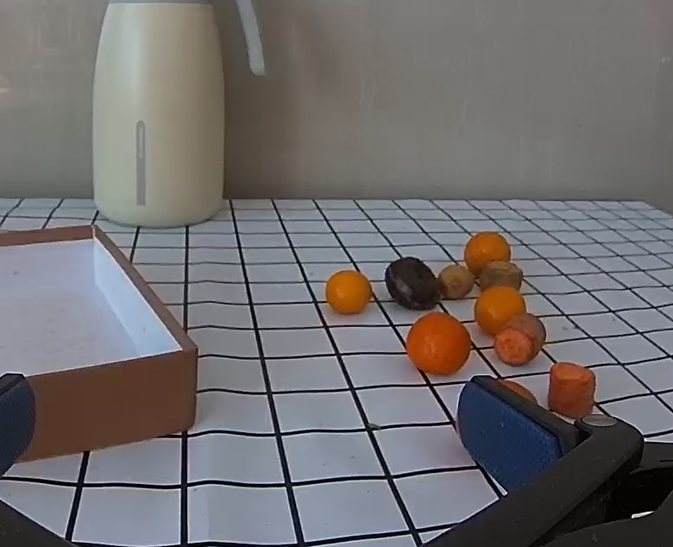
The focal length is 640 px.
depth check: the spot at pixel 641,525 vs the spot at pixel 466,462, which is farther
spot at pixel 466,462
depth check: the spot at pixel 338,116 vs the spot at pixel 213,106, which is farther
spot at pixel 338,116
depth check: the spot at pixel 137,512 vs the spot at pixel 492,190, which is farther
spot at pixel 492,190
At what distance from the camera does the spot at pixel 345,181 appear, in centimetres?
77.3
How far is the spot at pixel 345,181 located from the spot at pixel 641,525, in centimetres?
71.9
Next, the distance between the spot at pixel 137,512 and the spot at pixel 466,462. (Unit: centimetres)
15.7
